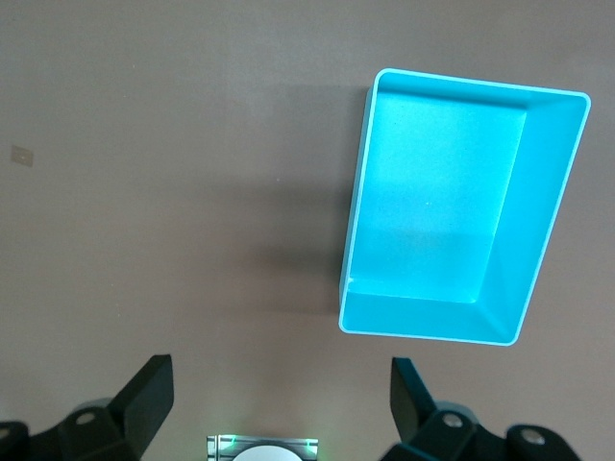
> How far ahead along the tool axis is the turquoise bin at column 452, row 206 from the TCP in inches?
15.0 inches.
> To get the tool pointing straight at the turquoise bin at column 452, row 206, which way do I go and by how much in inches?
Right 8.7 inches; up 2.1 inches.
